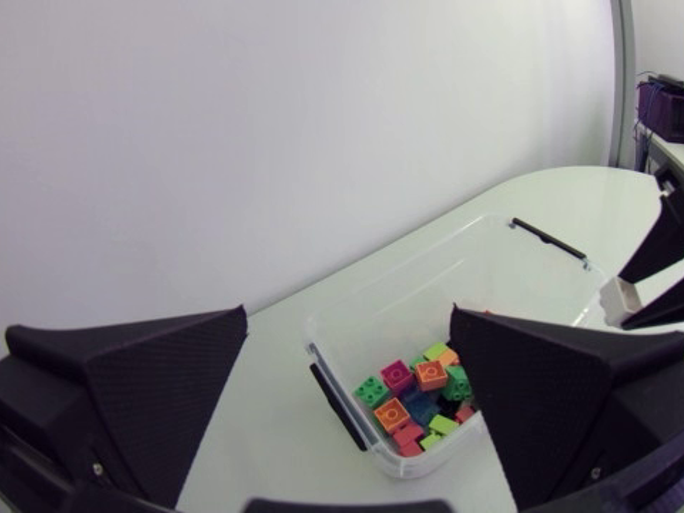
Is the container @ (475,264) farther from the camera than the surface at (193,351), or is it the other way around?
My answer is the container @ (475,264).
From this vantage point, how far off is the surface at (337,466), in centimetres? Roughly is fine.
The depth is 34cm.
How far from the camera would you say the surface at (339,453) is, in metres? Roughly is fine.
Approximately 0.36m.
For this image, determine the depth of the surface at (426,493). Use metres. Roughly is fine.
Around 0.29m.
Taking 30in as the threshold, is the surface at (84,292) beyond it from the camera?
nope
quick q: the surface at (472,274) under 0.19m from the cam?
nope
